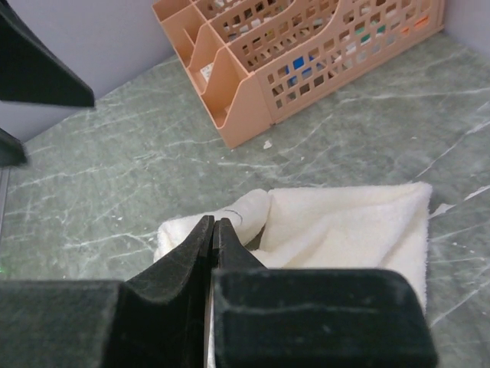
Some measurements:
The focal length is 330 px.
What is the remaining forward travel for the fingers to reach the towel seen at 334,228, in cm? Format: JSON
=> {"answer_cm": 9.3}
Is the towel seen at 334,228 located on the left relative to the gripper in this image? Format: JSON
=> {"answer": false}
